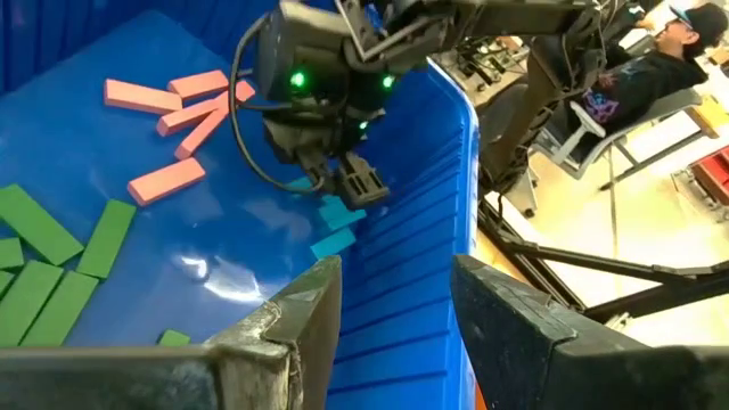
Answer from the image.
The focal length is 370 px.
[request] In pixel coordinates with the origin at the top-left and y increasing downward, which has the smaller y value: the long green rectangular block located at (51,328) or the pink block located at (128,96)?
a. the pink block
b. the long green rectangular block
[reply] a.
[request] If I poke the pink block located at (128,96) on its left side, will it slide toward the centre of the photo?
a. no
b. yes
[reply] b.
